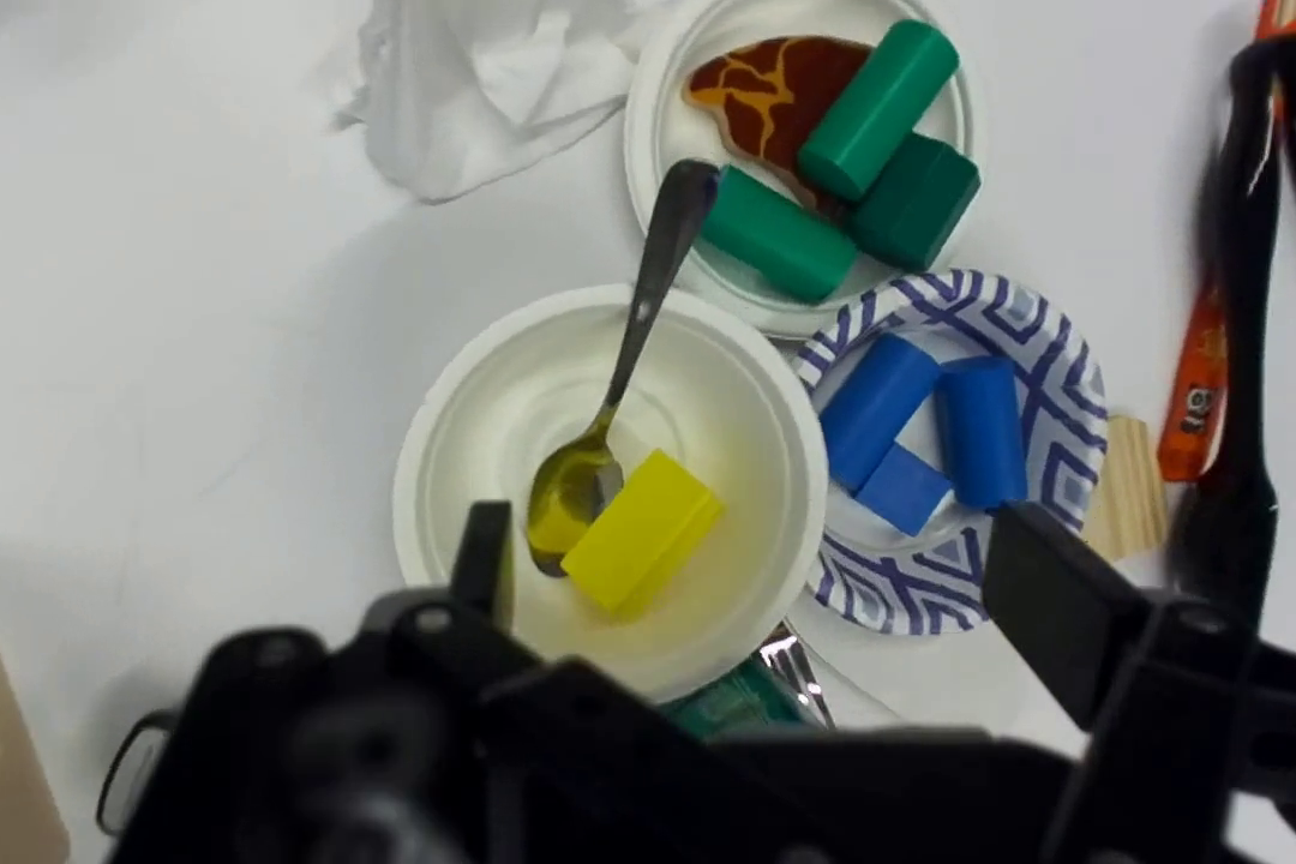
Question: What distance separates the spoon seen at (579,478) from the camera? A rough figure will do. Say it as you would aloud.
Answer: Thirteen inches

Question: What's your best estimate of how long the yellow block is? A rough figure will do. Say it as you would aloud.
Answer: Two inches

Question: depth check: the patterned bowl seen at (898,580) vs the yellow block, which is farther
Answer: The patterned bowl

